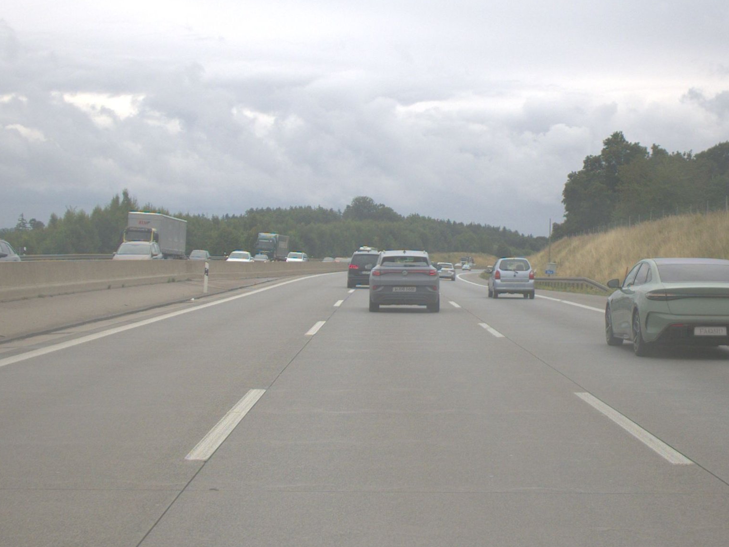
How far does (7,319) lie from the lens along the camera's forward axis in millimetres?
30536

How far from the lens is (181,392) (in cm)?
1740

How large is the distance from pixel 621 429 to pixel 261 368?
7.64 m

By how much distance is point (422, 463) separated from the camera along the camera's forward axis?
11.8 metres

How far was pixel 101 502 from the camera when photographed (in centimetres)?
986

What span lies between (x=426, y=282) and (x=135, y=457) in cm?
2828

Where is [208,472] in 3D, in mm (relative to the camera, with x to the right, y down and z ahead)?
(-1064, 1353, 11147)

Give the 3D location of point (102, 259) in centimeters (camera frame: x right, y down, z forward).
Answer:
(-762, -41, 4743)

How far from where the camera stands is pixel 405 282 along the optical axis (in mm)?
40097

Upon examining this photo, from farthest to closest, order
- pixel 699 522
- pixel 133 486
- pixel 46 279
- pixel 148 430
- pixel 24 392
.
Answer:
pixel 46 279 → pixel 24 392 → pixel 148 430 → pixel 133 486 → pixel 699 522

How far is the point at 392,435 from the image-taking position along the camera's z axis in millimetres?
13435

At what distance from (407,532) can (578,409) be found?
709cm

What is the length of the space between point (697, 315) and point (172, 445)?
11.2 metres

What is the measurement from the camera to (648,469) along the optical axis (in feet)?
37.7

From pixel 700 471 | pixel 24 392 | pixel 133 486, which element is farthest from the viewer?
pixel 24 392

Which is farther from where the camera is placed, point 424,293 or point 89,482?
point 424,293

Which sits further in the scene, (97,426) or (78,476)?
(97,426)

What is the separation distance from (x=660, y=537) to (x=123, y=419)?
22.9ft

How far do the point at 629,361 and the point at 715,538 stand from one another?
14246 mm

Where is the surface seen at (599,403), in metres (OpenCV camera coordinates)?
(2.37, 1.30, 16.44)

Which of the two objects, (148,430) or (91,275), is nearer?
(148,430)

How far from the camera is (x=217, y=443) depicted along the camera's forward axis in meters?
12.7

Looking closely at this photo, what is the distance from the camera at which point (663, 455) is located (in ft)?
40.1
